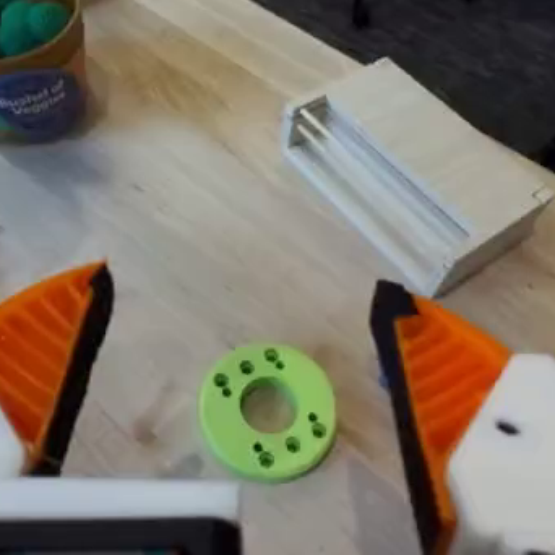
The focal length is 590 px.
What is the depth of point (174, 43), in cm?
59.3
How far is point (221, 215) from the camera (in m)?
0.479
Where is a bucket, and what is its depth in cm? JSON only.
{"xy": [15, 98], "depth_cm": 45.3}
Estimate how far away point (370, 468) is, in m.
0.378
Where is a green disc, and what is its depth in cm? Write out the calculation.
Pixel: (266, 456)
Edge pixels: (198, 413), (335, 413)
Size in the image = 335 - 198 = 137 px
True size ≈ 8.6 cm
Depth = focal length * true size / size in the image = 590 * 8.6 / 137 = 37.0 cm
